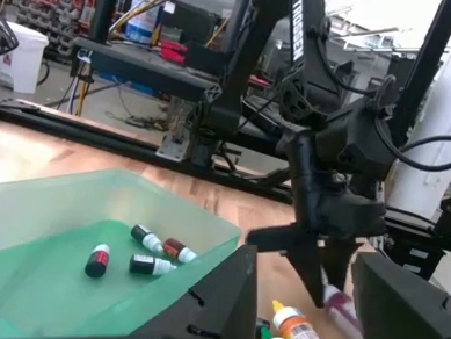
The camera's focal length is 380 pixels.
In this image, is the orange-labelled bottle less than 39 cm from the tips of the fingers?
Yes
